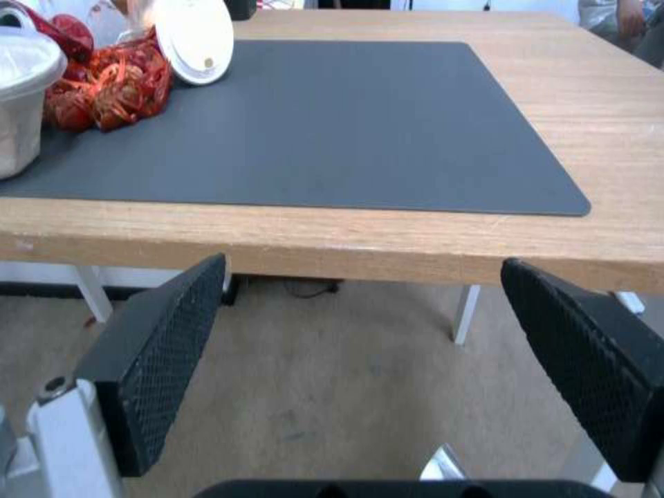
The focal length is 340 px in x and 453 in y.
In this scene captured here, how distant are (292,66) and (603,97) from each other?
15.41 inches

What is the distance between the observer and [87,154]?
314 millimetres

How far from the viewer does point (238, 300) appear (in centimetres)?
121.1

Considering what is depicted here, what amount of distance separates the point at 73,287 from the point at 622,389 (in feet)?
4.920

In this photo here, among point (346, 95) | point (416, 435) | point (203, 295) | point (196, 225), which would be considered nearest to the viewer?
point (203, 295)

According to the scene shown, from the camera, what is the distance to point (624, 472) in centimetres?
7.3

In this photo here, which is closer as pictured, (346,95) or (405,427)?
(346,95)

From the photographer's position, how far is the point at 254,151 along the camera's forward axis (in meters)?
0.312

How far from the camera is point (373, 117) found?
356 millimetres

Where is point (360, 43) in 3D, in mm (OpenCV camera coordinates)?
(45, -265, 565)

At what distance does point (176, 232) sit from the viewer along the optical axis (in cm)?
23.5

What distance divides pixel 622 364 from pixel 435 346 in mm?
1076

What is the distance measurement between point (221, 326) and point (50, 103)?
88.4cm

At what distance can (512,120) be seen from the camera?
1.125ft

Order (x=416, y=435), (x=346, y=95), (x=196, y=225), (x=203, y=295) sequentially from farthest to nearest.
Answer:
(x=416, y=435)
(x=346, y=95)
(x=196, y=225)
(x=203, y=295)

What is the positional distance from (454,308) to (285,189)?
1057 mm

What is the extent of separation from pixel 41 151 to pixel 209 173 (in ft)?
0.592

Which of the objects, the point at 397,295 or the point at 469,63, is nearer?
the point at 469,63

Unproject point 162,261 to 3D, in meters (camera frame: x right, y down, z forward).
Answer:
(-0.120, 0.005, 0.235)

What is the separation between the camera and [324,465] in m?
0.857

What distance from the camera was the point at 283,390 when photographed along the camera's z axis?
98.8 centimetres

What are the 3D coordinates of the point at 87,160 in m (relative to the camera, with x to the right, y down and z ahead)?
(-0.228, -0.063, 0.306)

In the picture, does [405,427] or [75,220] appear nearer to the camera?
[75,220]
